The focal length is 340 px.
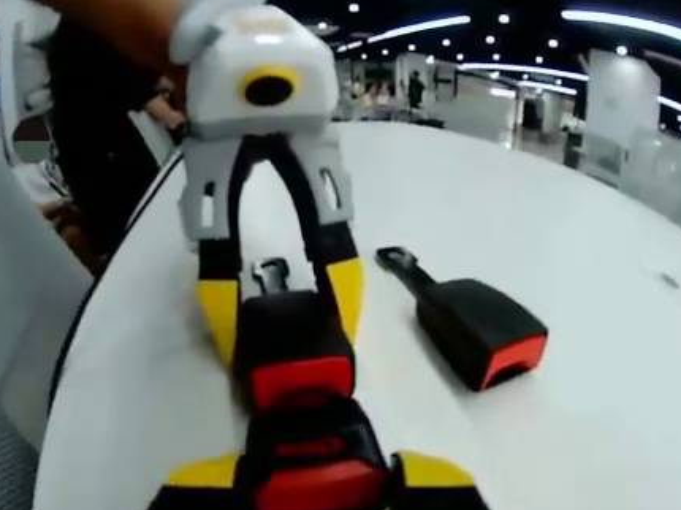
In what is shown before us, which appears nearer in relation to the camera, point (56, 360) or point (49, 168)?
point (56, 360)

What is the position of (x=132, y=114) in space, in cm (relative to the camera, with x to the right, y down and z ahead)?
(-59.5, -45.0, 79.8)

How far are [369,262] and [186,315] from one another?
14.9 centimetres

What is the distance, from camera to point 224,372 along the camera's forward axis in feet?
0.536

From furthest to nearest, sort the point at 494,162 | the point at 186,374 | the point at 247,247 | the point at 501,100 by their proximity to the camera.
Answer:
1. the point at 501,100
2. the point at 494,162
3. the point at 247,247
4. the point at 186,374

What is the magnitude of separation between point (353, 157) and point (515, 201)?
1.131 feet

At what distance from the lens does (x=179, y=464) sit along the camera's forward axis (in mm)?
111

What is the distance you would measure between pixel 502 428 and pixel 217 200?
0.187 m

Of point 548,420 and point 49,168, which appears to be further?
point 49,168

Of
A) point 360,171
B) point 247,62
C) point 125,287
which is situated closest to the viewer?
point 247,62

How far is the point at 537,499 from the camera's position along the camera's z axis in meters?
0.096

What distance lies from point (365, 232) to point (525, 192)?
0.365m

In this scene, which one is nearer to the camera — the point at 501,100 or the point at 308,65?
the point at 308,65

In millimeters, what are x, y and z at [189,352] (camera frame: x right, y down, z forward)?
(-89, 56, 177)

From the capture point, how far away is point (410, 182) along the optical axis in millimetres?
514

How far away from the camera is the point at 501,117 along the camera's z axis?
15.422ft

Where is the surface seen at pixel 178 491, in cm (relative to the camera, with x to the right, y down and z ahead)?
(-4.3, 6.3, 6.5)

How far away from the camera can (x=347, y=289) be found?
0.591ft

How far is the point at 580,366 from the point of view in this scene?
16.6 centimetres

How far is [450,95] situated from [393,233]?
18.559 ft

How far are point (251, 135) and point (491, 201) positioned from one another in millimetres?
381

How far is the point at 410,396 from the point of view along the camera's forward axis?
5.98 inches

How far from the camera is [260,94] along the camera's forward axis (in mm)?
138
